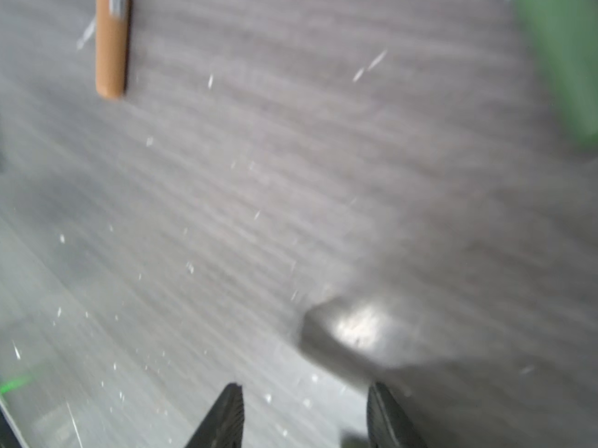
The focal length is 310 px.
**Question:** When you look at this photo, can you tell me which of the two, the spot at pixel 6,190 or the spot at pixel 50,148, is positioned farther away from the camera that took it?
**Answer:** spot at pixel 6,190

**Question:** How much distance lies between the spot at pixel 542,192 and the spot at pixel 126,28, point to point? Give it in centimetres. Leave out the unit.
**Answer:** 15.3

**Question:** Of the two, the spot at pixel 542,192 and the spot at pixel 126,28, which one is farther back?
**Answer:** spot at pixel 126,28

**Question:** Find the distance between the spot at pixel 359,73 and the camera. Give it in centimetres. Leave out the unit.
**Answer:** 8.2

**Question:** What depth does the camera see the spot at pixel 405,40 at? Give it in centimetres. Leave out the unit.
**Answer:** 7.4

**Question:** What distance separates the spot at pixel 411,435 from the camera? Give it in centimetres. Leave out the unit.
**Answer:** 7.0

